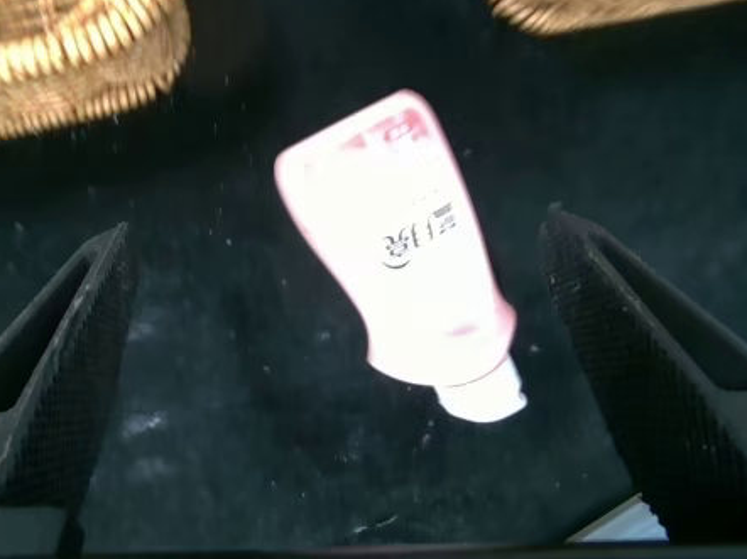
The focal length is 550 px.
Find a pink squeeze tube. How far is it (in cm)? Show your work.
Position in the image: (414, 240)
Edge pixels: (340, 122), (470, 382)
Span in pixels = sqrt((470 - 340)**2 + (382 - 122)**2) = 291 px
True span ~ 9.5 cm
Distance from the camera = focal length * true span / span in pixels = 550 * 9.5 / 291 = 18.0 cm
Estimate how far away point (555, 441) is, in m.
0.21
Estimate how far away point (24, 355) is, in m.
0.08
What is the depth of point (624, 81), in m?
0.21
